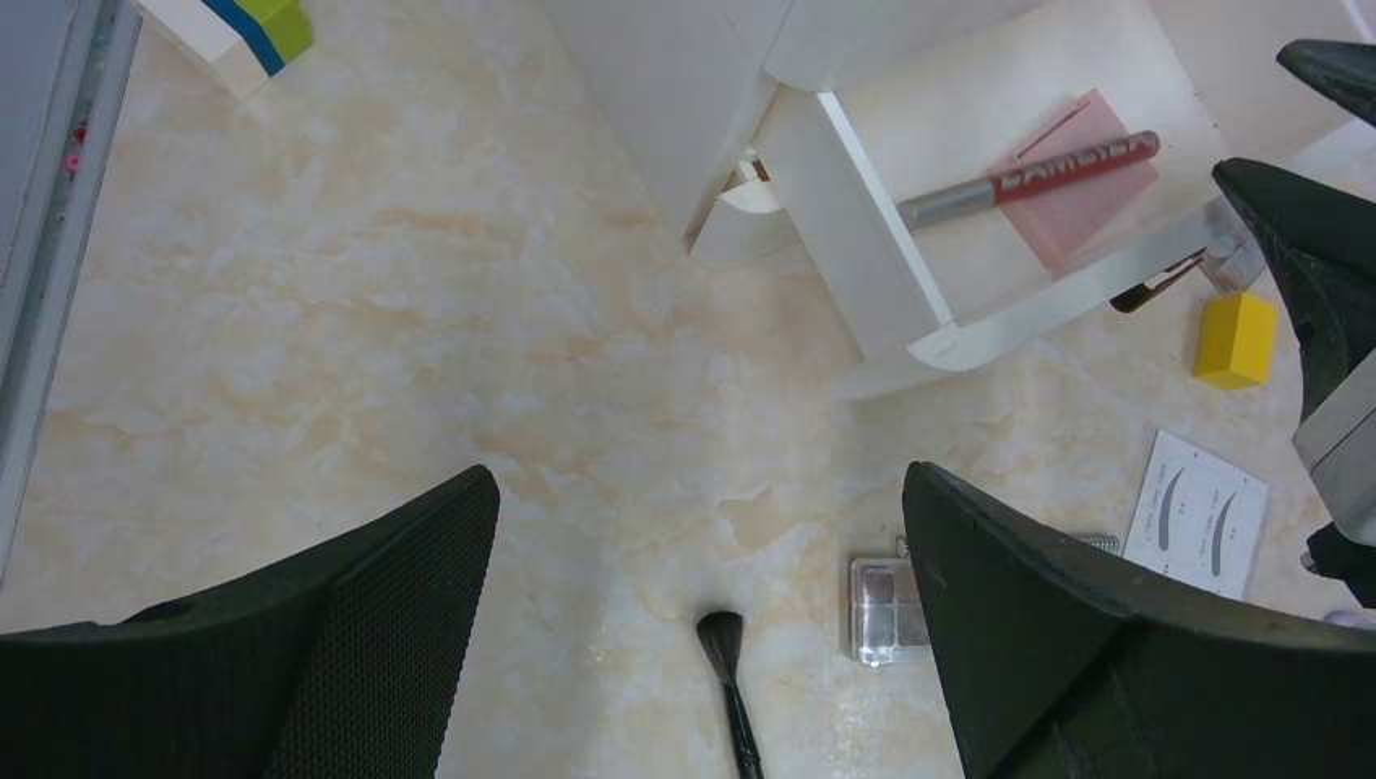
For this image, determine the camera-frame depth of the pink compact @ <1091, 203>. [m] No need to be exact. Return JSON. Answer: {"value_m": 0.31}
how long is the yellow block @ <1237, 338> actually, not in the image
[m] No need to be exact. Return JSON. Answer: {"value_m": 0.06}
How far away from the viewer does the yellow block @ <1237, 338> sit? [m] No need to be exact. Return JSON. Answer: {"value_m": 0.40}
